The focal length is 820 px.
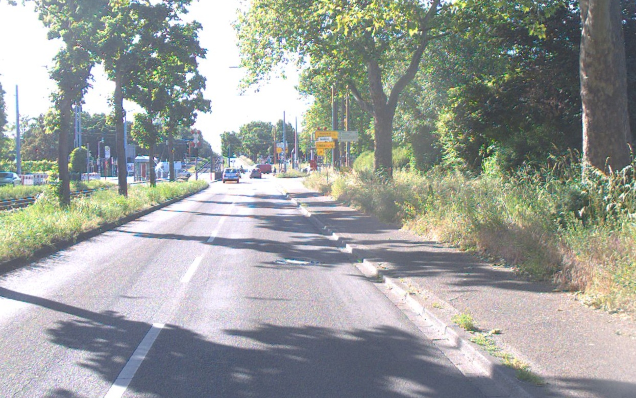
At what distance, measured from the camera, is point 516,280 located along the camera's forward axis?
401 inches

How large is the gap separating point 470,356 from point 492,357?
0.41 m

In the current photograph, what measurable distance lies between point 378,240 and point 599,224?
7266 millimetres

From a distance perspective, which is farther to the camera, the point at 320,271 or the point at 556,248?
the point at 320,271

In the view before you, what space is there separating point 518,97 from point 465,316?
65.2 feet

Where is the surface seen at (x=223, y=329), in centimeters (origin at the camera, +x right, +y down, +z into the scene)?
(-91, 119, 787)

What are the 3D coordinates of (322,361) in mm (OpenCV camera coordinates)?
(37, 1232, 6610)

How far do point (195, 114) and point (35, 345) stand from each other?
4757 cm

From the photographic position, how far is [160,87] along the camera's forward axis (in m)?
41.2

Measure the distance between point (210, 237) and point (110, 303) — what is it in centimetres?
831

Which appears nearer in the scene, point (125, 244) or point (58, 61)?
point (125, 244)

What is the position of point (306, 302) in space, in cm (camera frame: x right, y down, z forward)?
(-13, 111, 936)

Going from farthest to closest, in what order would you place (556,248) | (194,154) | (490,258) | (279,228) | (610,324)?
1. (194,154)
2. (279,228)
3. (490,258)
4. (556,248)
5. (610,324)

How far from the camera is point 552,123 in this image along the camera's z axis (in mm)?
27424

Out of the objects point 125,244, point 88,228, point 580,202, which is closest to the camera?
point 580,202

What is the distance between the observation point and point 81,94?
22.7m

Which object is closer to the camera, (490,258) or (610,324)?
(610,324)

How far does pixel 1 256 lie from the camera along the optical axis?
12.2 metres

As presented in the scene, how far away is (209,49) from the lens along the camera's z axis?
3401cm

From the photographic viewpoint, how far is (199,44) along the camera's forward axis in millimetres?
33304

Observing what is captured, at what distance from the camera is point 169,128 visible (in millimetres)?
52349

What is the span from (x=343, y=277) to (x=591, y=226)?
3453mm

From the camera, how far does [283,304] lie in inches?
365
